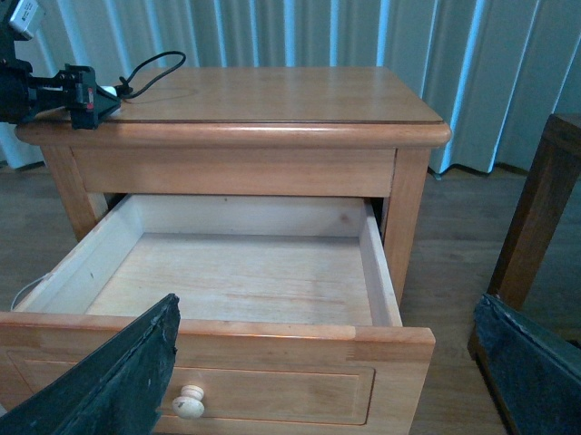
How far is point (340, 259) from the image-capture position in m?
0.499

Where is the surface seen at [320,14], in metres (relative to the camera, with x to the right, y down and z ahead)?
(0.107, -0.749, 1.289)

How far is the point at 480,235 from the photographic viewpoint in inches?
42.66

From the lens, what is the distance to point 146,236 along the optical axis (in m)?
0.555

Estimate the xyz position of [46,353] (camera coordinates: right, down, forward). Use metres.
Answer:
(-0.198, 0.107, 0.290)

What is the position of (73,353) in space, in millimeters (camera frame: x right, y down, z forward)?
(-175, 106, 288)

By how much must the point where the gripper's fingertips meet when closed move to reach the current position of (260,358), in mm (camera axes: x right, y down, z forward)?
(-31, 82, 174)

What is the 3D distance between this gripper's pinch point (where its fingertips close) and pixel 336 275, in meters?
0.377

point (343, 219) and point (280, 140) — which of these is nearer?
point (280, 140)

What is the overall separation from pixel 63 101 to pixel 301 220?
0.320 m

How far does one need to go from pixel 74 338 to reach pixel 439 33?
148.8 centimetres

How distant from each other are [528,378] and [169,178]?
1.366ft

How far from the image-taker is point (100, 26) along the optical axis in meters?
1.246

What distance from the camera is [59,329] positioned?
274 mm

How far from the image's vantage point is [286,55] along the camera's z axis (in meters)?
1.367

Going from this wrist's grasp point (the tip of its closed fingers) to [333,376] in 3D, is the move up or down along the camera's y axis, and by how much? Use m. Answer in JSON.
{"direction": "down", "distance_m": 0.098}

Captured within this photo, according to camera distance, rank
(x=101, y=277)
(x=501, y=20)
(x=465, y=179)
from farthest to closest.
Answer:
(x=465, y=179) > (x=501, y=20) > (x=101, y=277)

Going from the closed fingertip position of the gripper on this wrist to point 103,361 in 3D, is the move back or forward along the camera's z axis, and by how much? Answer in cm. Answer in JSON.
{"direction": "back", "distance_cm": 3.1}

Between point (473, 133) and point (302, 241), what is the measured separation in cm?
121.7

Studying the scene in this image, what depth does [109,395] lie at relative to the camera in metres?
0.066

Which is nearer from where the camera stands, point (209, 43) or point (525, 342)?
point (525, 342)

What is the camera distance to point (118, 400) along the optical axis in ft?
0.228

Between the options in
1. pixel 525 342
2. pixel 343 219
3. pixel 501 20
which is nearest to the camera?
pixel 525 342

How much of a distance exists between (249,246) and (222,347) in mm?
266

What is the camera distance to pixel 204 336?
10.52 inches

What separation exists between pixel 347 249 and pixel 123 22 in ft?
4.095

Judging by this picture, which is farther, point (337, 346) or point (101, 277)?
point (101, 277)
